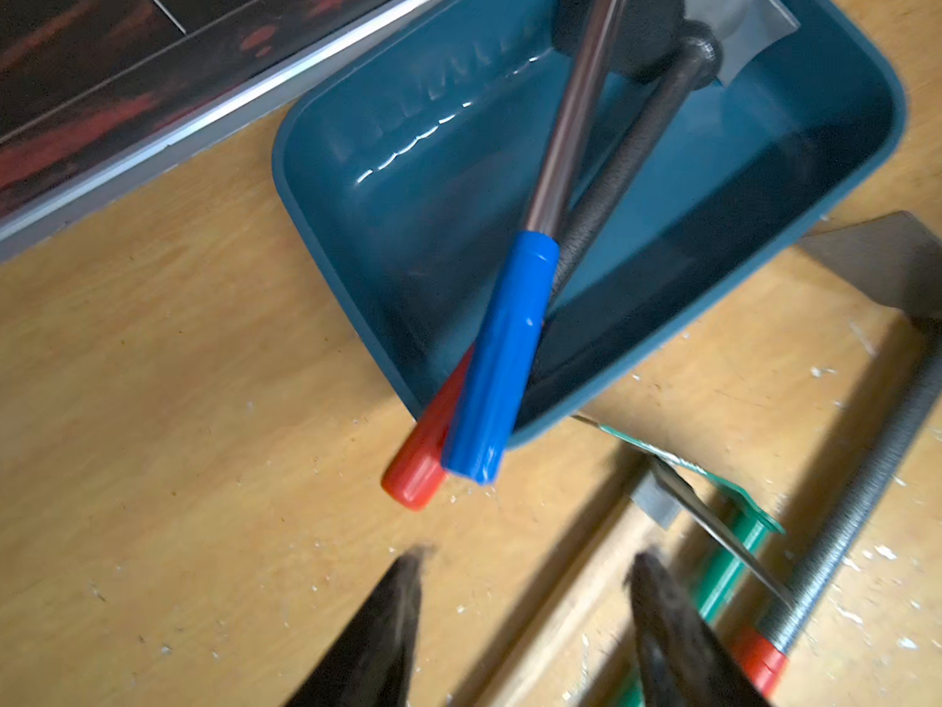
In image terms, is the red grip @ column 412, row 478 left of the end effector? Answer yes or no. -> Yes.
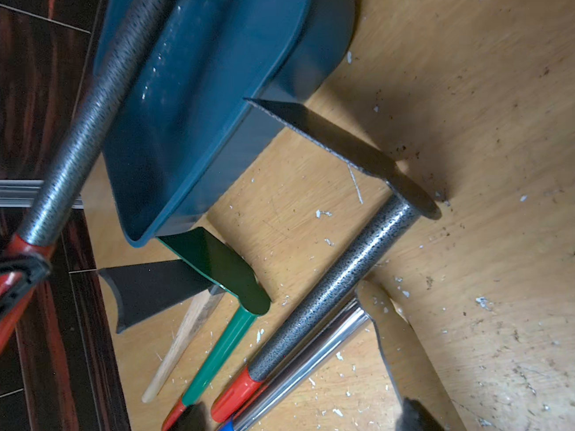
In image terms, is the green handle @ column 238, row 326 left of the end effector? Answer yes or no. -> Yes.
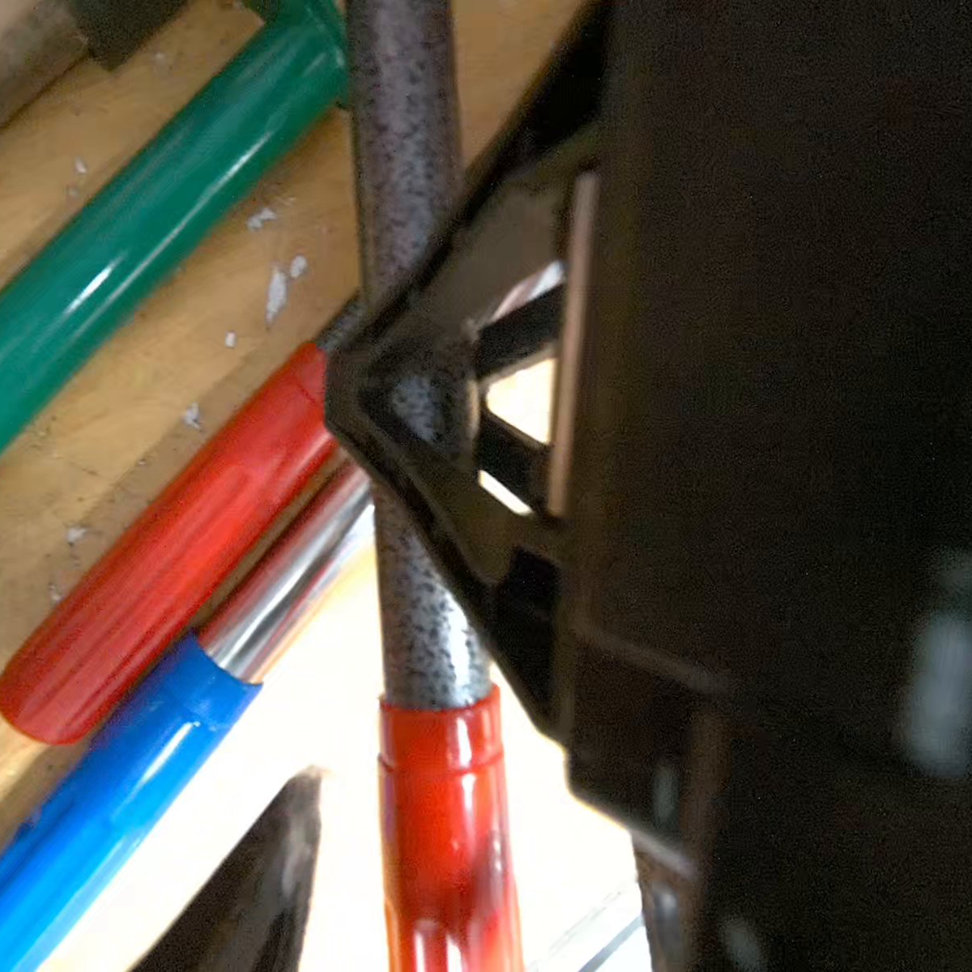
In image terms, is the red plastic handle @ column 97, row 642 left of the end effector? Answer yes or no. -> Yes.
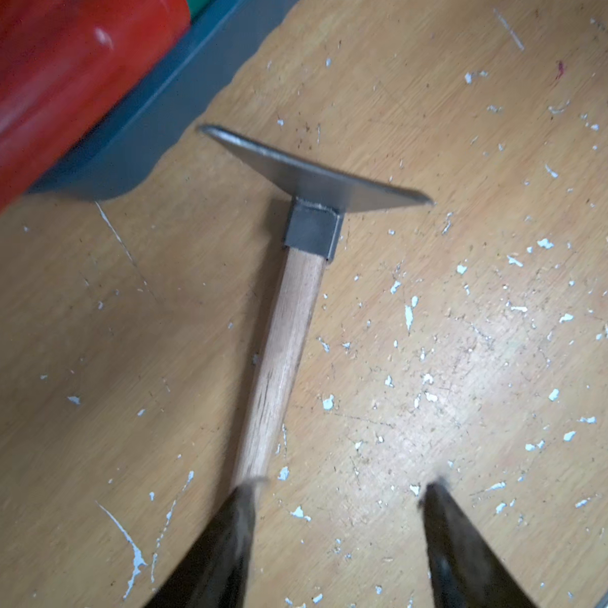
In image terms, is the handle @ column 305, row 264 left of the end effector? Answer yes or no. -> Yes.
